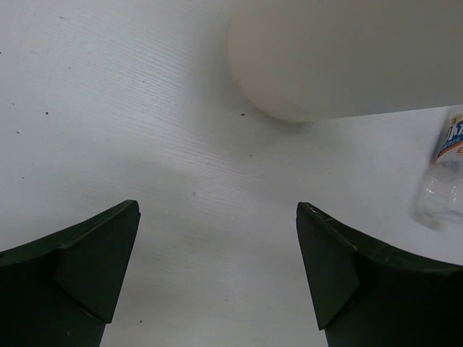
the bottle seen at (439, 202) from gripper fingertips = 39.6 centimetres.
